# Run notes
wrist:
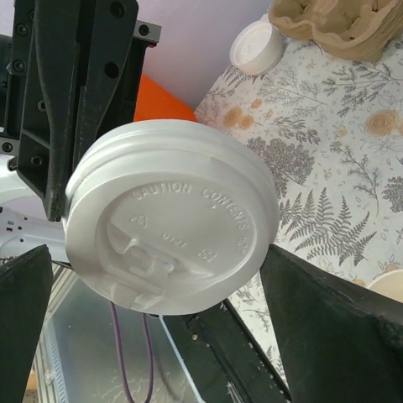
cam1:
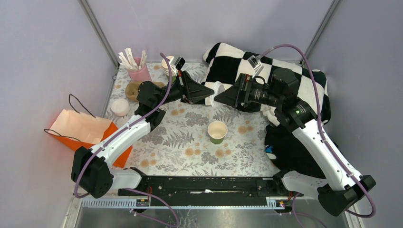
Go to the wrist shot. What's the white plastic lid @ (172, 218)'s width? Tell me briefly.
Measured across, the white plastic lid @ (172, 218) comes to 0.074 metres.
